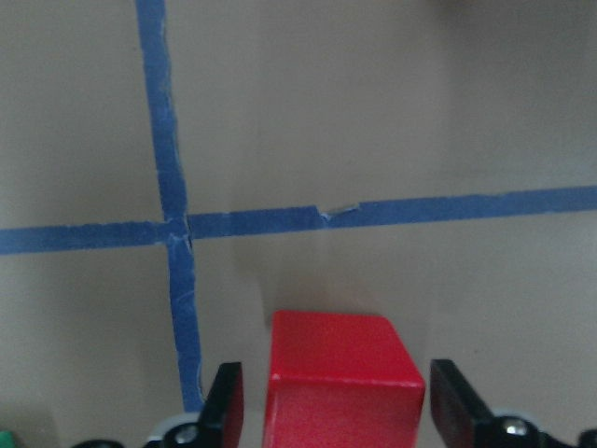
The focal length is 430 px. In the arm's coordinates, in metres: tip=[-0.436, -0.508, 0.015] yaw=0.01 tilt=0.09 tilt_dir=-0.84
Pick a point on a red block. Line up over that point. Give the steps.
Red block: at (347, 389)
Going straight down, the gripper lands at: (334, 380)
Gap right in the picture: about 0.001 m
Gap up in the picture: about 0.011 m (measured in the arm's xy plane; from this camera angle, the point appears below the landing spot)
Picture right, in the arm's axes = (cos(yaw), sin(yaw)) = (cos(0.01), sin(0.01)) = (1.000, 0.010)
Picture up, in the arm's axes = (-sin(yaw), cos(yaw)) = (-0.010, 1.000)
Move = gap right * picture right + gap up * picture up = 0.001 * (1.000, 0.010) + 0.011 * (-0.010, 1.000) = (0.001, 0.011) m
New position = tip + move = (-0.436, -0.508) + (0.001, 0.011) = (-0.435, -0.497) m
Distance to move = sqrt(0.001^2 + 0.011^2) = 0.011 m
Already lined up (within 0.02 m)? 0.011 < 0.02, so yes
